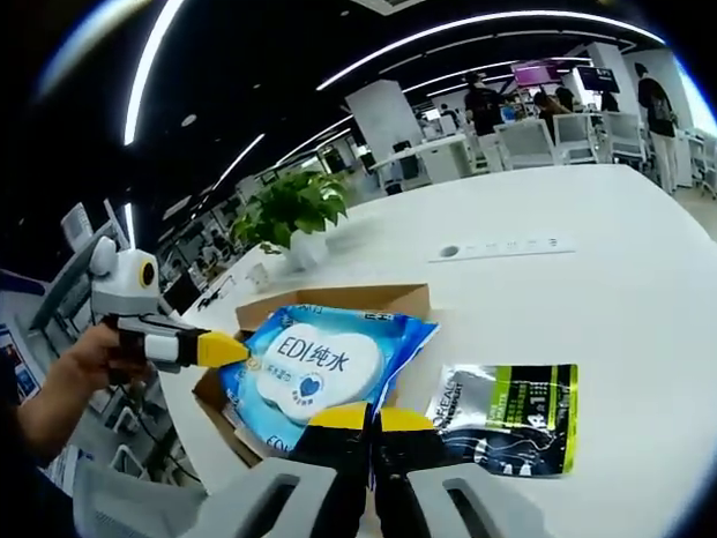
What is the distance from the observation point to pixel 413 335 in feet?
0.43

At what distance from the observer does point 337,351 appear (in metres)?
0.15

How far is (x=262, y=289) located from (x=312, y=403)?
73.8 cm

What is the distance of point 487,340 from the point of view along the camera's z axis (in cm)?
26.1

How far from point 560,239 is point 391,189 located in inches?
157.92

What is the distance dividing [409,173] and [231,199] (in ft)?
14.56

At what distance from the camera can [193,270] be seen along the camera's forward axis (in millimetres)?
1098

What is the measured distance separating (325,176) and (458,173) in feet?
8.78

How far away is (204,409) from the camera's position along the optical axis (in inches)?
10.10

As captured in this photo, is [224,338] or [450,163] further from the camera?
[450,163]

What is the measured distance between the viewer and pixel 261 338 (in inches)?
8.10

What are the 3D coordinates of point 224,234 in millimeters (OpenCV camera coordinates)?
(-3528, -952, 5729)

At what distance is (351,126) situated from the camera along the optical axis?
5.37m

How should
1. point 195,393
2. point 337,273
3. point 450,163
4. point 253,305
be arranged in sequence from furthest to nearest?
point 450,163
point 337,273
point 253,305
point 195,393

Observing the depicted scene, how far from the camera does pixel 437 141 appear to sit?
309.4 centimetres

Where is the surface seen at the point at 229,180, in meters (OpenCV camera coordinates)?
(-3.351, -2.341, 5.422)

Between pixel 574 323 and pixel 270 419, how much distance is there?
0.33m

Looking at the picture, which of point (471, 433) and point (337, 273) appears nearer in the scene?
point (471, 433)

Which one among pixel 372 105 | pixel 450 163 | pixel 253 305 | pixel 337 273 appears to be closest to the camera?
pixel 253 305

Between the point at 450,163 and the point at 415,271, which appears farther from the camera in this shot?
the point at 450,163

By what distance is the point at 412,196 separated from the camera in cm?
94.6

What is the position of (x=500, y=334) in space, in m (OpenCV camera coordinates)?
(0.175, 0.078, 0.257)

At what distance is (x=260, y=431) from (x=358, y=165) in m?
6.03
